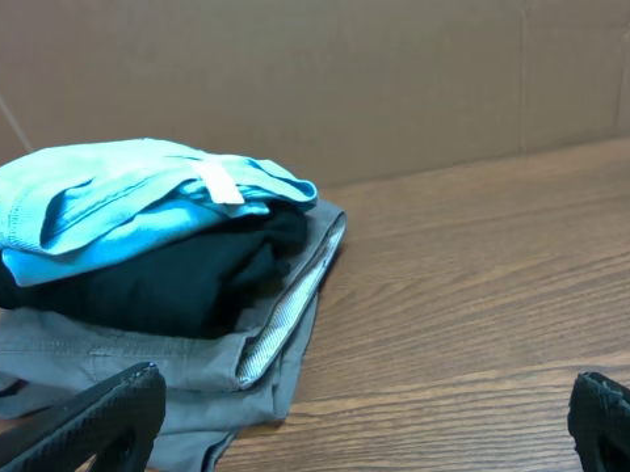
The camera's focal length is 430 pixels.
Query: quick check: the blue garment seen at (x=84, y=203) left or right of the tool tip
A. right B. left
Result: B
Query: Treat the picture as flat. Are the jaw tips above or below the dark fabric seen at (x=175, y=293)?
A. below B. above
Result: A
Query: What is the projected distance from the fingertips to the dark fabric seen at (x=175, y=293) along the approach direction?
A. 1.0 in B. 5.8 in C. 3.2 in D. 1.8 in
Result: B
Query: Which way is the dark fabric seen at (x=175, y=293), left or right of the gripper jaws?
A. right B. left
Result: B
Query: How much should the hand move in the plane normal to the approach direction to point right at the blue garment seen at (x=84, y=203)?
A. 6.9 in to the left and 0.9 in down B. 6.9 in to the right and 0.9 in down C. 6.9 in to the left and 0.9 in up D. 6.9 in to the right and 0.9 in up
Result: A
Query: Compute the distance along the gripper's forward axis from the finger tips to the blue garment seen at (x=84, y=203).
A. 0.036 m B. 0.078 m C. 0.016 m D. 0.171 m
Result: D
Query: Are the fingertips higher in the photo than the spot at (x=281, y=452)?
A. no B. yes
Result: B
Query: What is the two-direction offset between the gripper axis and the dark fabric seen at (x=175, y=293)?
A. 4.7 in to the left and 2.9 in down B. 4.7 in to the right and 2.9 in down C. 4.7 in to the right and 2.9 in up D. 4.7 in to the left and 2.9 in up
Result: A
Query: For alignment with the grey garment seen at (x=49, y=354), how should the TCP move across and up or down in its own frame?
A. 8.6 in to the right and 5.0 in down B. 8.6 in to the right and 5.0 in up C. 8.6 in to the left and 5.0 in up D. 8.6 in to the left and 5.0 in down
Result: D
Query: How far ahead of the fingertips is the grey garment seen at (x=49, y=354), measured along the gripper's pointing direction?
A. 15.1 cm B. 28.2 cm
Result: A
